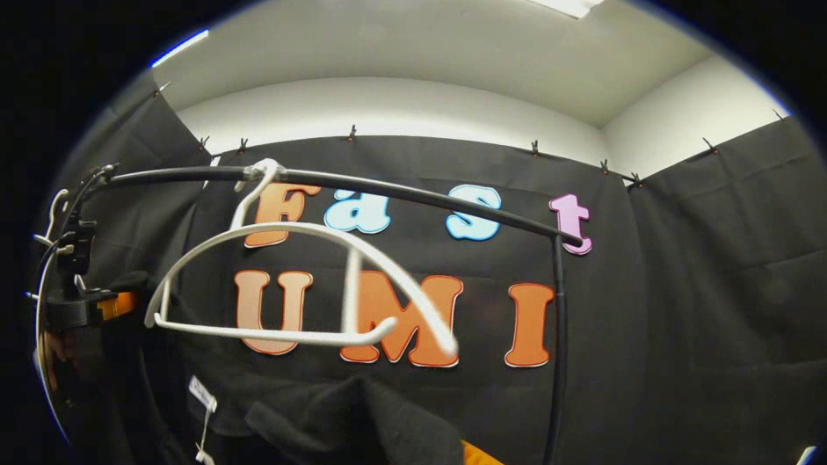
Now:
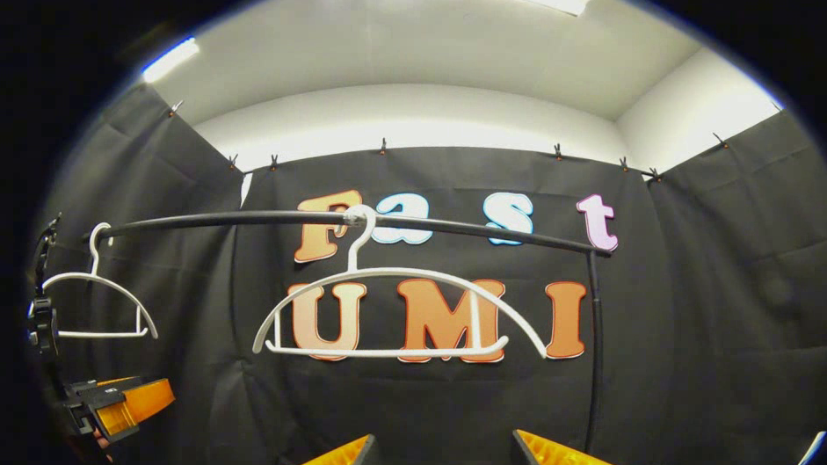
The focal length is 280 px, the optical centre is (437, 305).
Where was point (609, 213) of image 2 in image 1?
[584, 214]
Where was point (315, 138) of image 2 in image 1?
[290, 124]
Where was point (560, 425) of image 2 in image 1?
[517, 439]
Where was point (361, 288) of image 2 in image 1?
[307, 278]
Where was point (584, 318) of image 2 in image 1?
[549, 324]
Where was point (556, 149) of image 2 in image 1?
[533, 146]
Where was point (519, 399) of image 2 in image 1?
[475, 409]
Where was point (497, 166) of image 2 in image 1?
[468, 158]
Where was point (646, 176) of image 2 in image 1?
[627, 181]
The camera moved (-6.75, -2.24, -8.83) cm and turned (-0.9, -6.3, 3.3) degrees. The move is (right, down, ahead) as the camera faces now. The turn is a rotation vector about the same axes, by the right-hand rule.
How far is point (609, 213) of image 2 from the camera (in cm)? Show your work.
In image 1: (584, 214)
Lens distortion: too large to triangulate
Depth by eye ~ 100.2 cm
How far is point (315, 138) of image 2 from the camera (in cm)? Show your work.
In image 1: (290, 124)
Lens distortion: too large to triangulate
Depth by eye ~ 138.9 cm
